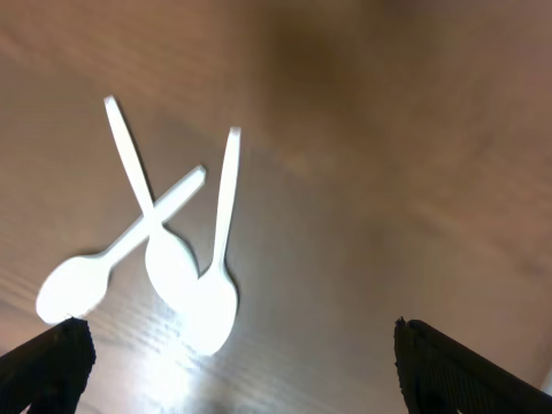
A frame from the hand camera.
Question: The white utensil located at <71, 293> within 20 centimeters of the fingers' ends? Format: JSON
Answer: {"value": false}

